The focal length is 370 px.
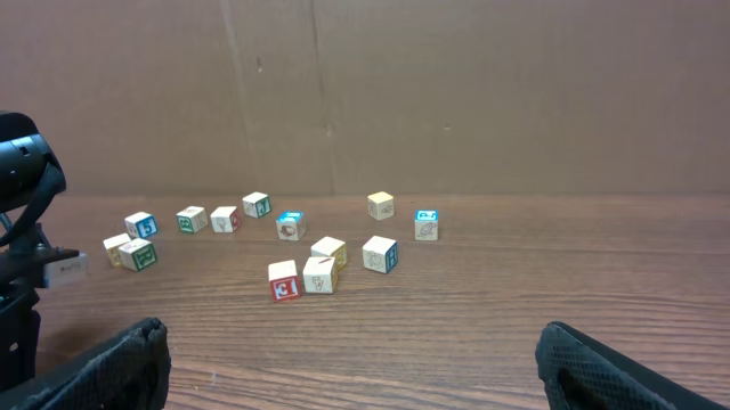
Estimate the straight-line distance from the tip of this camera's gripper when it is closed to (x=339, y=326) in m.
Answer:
0.281

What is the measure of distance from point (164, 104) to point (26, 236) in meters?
0.414

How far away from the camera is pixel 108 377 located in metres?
0.071

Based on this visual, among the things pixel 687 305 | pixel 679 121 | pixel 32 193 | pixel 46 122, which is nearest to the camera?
pixel 32 193

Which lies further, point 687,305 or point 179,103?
point 179,103

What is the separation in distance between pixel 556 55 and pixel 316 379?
495 millimetres

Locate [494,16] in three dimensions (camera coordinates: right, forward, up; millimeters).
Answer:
(176, 487, 248)

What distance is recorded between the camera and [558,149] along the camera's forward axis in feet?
1.808

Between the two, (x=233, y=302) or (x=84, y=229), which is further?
(x=84, y=229)

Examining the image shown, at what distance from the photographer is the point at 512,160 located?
1.868 feet

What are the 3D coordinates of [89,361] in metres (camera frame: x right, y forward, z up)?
(-0.050, 0.068, -0.029)

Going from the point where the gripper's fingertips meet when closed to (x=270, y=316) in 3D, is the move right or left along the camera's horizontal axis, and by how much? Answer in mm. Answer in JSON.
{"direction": "left", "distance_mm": 94}

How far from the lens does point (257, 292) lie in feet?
1.376

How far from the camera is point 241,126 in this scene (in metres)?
0.623

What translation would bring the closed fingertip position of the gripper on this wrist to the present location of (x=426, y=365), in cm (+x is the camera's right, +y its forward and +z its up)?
(5.4, 21.7, -10.2)

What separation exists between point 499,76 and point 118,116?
65.0 centimetres

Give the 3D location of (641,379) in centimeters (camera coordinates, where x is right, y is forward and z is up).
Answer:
(5.0, 6.5, -3.1)

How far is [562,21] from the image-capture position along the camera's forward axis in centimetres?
47.5

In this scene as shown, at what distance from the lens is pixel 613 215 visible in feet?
1.676

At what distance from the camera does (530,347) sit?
12.56 inches

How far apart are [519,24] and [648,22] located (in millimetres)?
154

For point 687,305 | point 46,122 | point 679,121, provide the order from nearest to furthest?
1. point 687,305
2. point 679,121
3. point 46,122

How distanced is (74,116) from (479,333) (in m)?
0.781

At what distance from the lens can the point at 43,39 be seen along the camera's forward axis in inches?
24.43

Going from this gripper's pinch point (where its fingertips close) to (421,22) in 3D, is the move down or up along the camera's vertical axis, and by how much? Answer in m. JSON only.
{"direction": "up", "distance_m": 0.284}

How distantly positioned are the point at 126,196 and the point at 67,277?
489 millimetres

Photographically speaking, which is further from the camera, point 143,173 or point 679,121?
point 143,173
